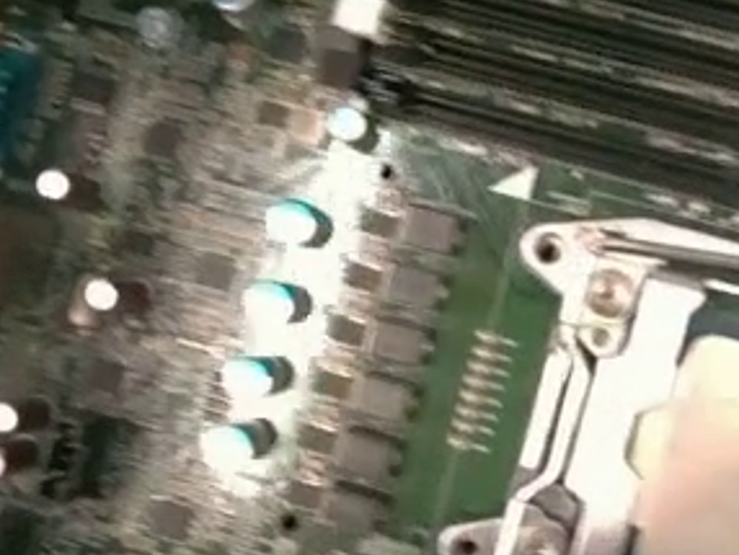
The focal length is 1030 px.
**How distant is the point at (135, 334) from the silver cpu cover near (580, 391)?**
About 8.3 centimetres.

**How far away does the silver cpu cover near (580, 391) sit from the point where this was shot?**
About 17.6 centimetres.

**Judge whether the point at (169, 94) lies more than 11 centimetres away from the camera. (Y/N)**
Y.

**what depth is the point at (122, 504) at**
About 19.7 centimetres.

